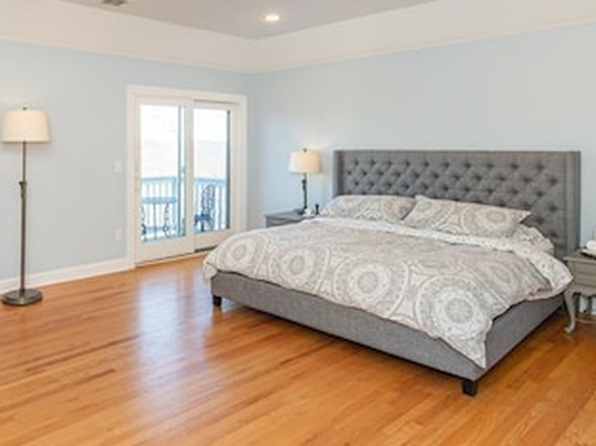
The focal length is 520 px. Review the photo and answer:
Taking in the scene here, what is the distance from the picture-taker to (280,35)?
20.6 ft

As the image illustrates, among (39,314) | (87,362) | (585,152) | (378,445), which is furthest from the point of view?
(585,152)

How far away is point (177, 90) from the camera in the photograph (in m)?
5.77

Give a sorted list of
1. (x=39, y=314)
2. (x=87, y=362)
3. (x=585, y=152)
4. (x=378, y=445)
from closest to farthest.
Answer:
(x=378, y=445), (x=87, y=362), (x=39, y=314), (x=585, y=152)

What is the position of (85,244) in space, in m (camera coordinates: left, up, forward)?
(2.20, -0.23, 5.04)

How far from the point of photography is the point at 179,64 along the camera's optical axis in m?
5.73

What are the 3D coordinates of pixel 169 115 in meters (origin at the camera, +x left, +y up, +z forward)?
(1.53, 1.27, 5.85)

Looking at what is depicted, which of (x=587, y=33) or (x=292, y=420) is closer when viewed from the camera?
(x=292, y=420)

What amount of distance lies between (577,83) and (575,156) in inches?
23.0

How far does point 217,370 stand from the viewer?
10.8 feet

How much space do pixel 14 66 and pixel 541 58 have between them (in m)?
4.58

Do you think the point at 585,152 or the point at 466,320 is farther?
the point at 585,152

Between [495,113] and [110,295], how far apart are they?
3840 millimetres

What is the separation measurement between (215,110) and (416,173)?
8.34 ft

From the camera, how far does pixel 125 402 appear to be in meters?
2.78

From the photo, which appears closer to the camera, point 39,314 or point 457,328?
point 457,328

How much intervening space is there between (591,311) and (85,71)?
4888 millimetres

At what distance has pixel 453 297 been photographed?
3.27m

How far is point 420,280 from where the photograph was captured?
3397 mm

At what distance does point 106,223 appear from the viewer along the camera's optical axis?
17.1 feet

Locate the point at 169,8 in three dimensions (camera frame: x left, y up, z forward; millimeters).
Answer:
(1280, 2146, 4832)

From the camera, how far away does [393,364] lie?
3.64 m

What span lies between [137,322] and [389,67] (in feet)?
11.9
